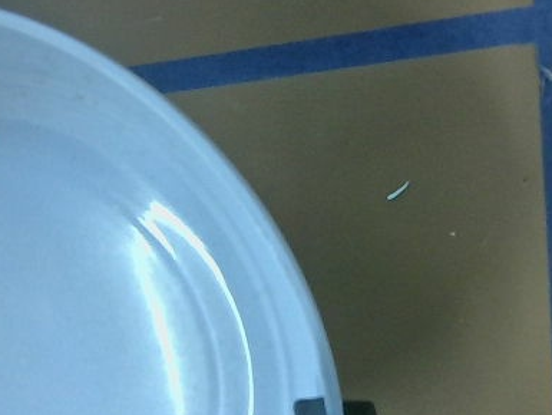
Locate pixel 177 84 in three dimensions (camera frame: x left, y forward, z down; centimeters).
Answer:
(3.1, 21.3, -3.9)

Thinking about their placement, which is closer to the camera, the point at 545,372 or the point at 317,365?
the point at 317,365

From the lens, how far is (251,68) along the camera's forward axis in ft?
0.680

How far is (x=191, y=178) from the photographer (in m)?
0.170

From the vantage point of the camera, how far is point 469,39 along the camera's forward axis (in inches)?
7.63

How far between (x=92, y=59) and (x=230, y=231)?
2.15 inches

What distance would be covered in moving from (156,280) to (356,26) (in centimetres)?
9.5

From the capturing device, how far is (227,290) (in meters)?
0.181

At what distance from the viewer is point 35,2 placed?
0.213 m

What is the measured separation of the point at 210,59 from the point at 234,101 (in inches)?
0.59

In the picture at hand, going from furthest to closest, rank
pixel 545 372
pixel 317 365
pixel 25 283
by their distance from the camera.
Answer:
pixel 545 372
pixel 25 283
pixel 317 365

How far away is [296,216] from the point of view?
218mm

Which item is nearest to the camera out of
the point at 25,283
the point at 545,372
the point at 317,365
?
the point at 317,365

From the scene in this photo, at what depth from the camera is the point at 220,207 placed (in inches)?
6.70

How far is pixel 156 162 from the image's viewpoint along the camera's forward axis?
0.565 feet

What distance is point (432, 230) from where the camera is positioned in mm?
211

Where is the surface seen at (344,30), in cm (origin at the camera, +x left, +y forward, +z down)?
(-2.1, 19.9, -5.3)

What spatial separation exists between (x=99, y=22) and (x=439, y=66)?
4.20 inches

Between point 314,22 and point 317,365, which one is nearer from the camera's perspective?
point 317,365

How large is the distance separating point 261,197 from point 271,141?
1.9 centimetres

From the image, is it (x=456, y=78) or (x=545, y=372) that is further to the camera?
(x=545, y=372)

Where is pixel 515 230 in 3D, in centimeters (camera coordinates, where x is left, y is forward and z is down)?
(-7.5, 20.7, 0.7)

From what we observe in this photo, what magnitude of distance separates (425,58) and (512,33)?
0.083 feet
